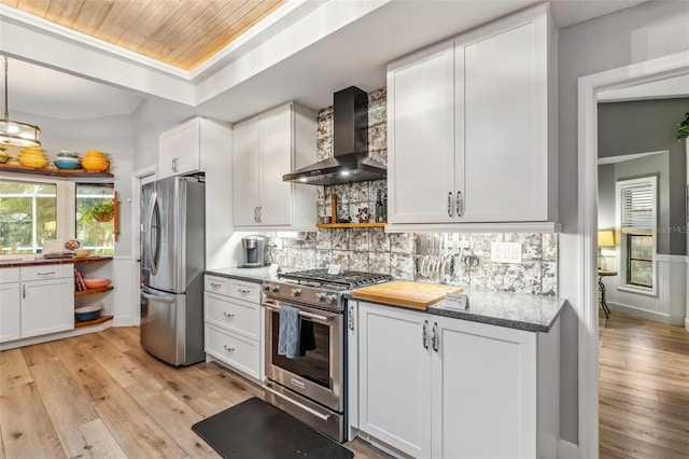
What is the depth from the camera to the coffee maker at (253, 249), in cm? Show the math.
Edges: (254, 235), (254, 267)
Actual size parallel to the image plane ≈ 34.4 cm
Size in pixels = 267 - 235 = 32 px
Focal length ≈ 330 px
Depth = focal length * actual size / size in pixels = 330 * 34.4 / 32 = 354.8 cm
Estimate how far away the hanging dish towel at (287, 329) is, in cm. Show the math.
Edges: (290, 306), (288, 358)
Actual size parallel to the image plane ≈ 36.1 cm
Size in pixels = sqrt((290 - 288)^2 + (358 - 306)^2) = 52 px
Depth = focal length * actual size / size in pixels = 330 * 36.1 / 52 = 229.1 cm
